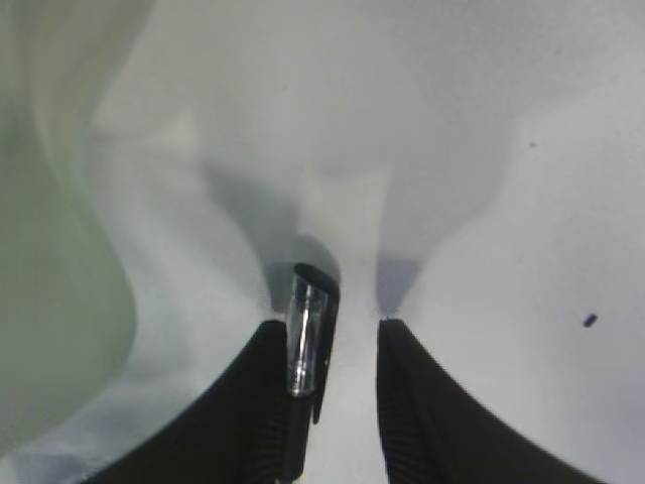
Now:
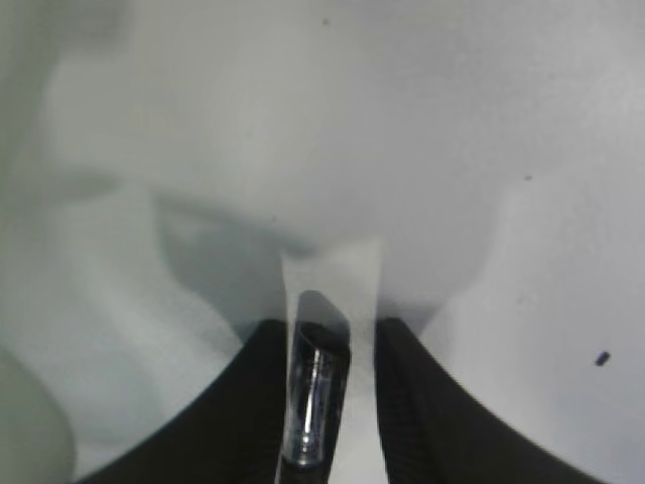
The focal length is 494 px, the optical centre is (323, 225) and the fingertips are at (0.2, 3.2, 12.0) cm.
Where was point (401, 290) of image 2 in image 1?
[395, 242]
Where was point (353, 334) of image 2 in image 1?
[344, 279]
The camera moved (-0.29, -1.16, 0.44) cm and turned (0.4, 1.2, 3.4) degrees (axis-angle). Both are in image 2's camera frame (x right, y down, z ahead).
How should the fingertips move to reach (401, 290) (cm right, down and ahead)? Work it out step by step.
Match in image 1: (395, 242)
Lens distortion: small
Corrected for the turn = (395, 242) rotated by (-0.4, -1.2, -3.4) degrees = (385, 241)
Parallax in y = 241 - 290 = -49 px
Pixels from centre = 241 - 225 = 16 px
Depth = (focal length · move down - pixels from centre · move ahead) / parallax = (494 · (-1.16) - 16 · 0.44) / (-49) = (-573.04 - 7.04) / (-49) = -580.08 / (-49) = 11.8 cm
Right of the camera = (x - centre x) · depth / focal length = (401 - 323) · 11.8 / 494 = 1.9 cm
Down from the camera = (y - centre y) · depth / focal length = (290 - 225) · 11.8 / 494 = 1.6 cm
Offset = (right, down, depth) - fingertips = (1.9, 1.6, 11.8) - (0.2, 3.2, 12.0) = (1.7, -1.6, -0.2) cm
Between the fingers? maybe
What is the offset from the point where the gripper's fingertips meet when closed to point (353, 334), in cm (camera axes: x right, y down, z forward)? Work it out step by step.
Match in image 1: (344, 279)
Lens distortion: small
Corrected for the turn = (344, 279) rotated by (-0.4, -1.2, -3.4) degrees = (337, 281)
Parallax in y = 281 - 334 = -53 px
Pixels from centre = 281 - 225 = 56 px
Depth = (focal length · move down - pixels from centre · move ahead) / parallax = (494 · (-1.16) - 56 · 0.44) / (-53) = (-573.04 - 24.64) / (-53) = -597.68 / (-53) = 11.3 cm
Right of the camera = (x - centre x) · depth / focal length = (353 - 323) · 11.3 / 494 = 0.7 cm
Down from the camera = (y - centre y) · depth / focal length = (334 - 225) · 11.3 / 494 = 2.5 cm
Offset = (right, down, depth) - fingertips = (0.7, 2.5, 11.3) - (0.2, 3.2, 12.0) = (0.5, -0.7, -0.7) cm
Between the fingers? yes
